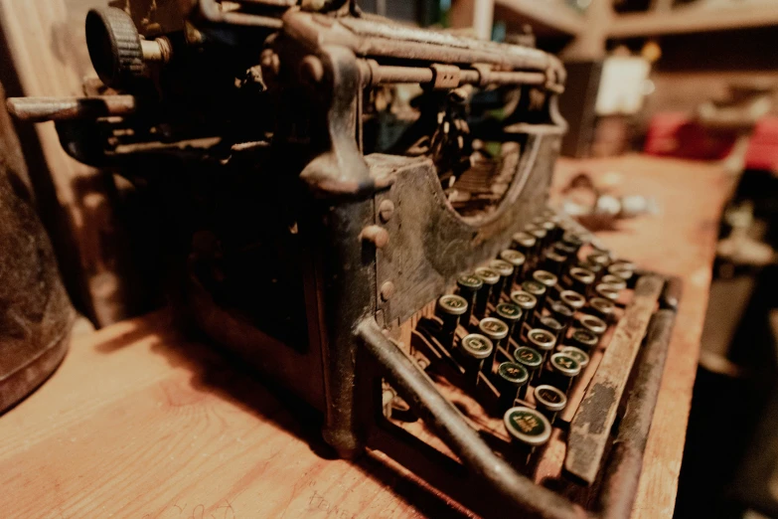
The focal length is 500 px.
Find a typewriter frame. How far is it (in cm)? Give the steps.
Location: (398, 244)
Edges: (289, 10), (528, 512)
Size in the image = √((528 - 289)² + (512 - 10)²) = 556 px
Real size ≈ 28.0 cm
Distance from the camera = focal length × real size / size in the image = 500 × 28.0 / 556 = 25.2 cm
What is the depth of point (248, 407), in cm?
31.9
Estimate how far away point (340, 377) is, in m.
0.258
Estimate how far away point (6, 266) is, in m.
0.292
